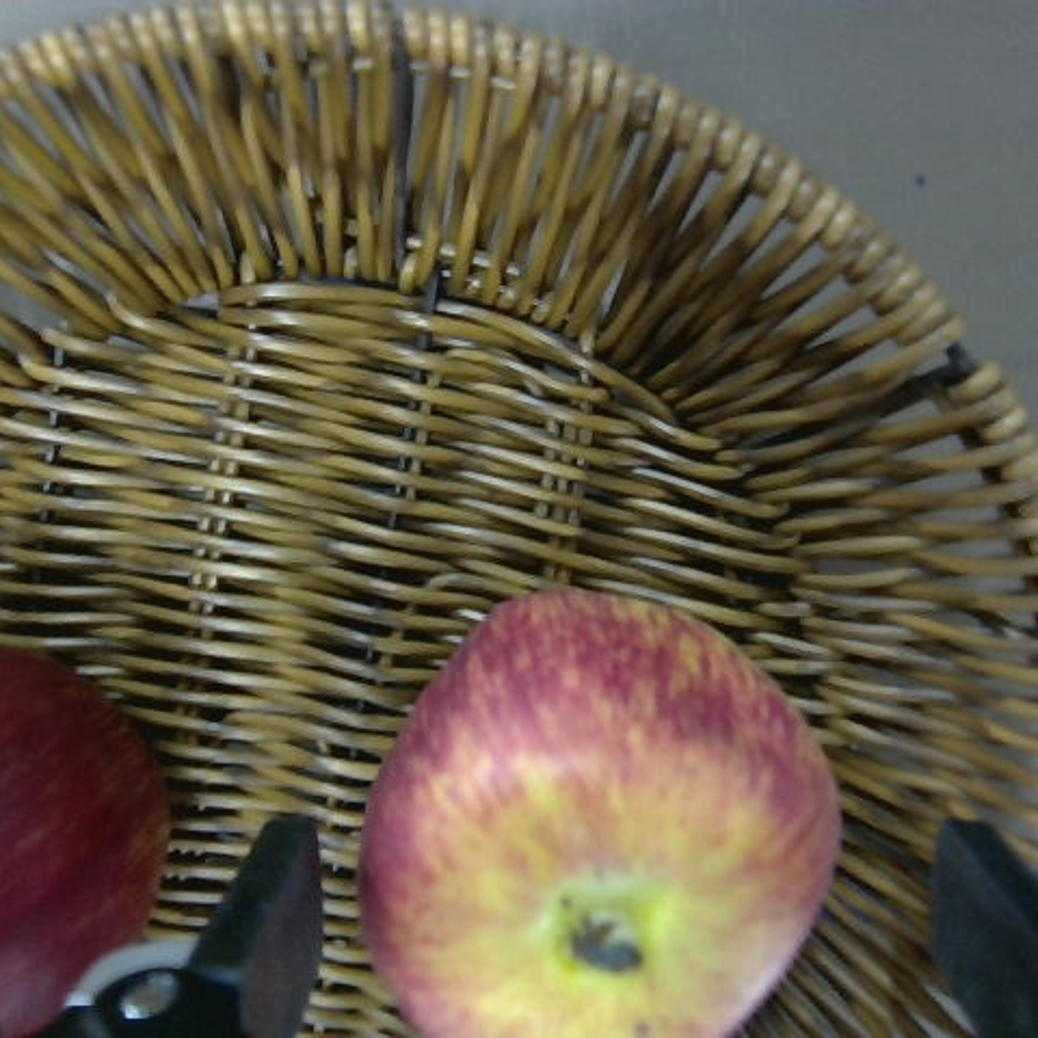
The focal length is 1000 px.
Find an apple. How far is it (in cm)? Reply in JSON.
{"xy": [600, 848], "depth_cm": 12.4}
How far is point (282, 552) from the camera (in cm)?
18.4
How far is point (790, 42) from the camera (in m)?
0.172
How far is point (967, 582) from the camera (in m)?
0.162
